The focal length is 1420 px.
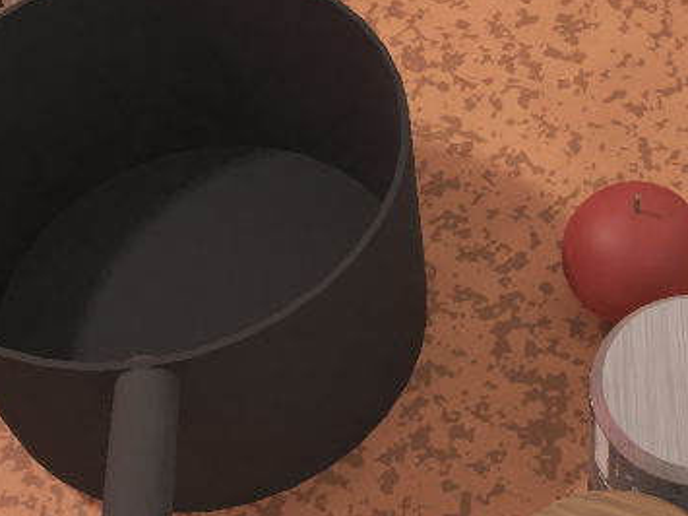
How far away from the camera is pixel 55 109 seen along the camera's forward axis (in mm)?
640

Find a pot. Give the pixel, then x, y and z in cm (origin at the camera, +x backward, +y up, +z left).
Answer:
(163, 235), at (-66.0, 1.0, 8.2)

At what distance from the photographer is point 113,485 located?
45.0 cm

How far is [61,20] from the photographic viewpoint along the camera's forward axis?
612 mm

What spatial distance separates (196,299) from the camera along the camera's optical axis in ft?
2.088

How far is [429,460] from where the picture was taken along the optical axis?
578mm
